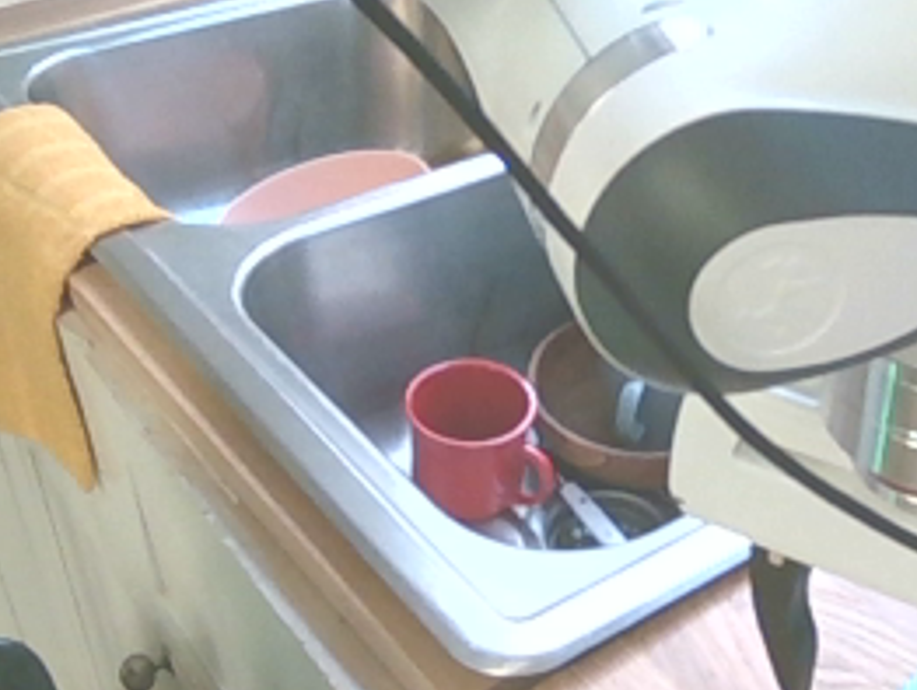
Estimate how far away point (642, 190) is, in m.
0.33
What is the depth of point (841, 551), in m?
0.50
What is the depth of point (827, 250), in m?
0.34
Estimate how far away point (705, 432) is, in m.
0.51
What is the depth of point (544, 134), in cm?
37.1
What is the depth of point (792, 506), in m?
0.50
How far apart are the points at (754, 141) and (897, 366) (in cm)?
10.9
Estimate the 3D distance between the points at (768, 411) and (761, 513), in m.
0.05
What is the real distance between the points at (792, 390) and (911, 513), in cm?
5.8
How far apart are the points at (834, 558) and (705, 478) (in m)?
0.06
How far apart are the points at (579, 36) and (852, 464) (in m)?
0.18
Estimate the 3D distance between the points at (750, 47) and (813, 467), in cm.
18.9
